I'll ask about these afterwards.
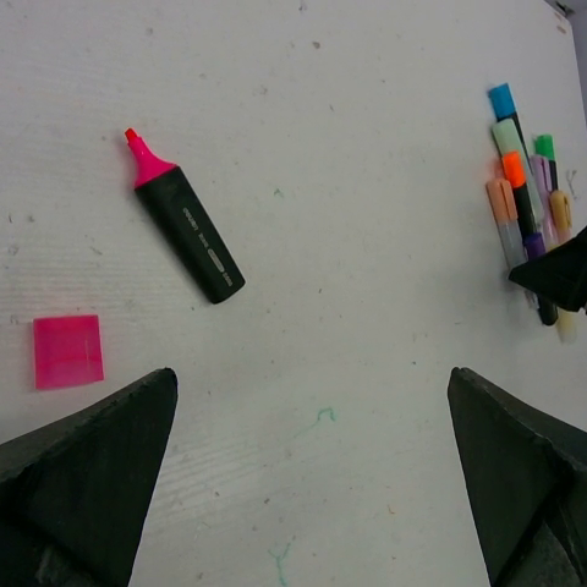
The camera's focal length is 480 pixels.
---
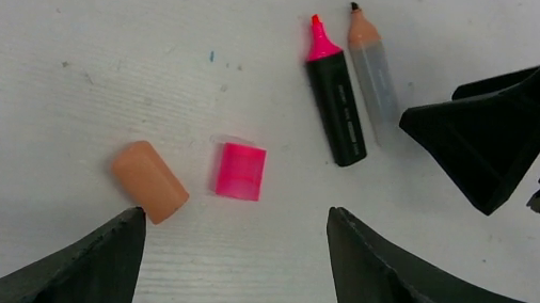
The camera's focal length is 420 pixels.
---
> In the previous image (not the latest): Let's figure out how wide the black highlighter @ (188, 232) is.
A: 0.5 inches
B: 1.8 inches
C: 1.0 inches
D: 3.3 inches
C
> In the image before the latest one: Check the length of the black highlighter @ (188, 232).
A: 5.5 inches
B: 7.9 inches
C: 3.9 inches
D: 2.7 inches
C
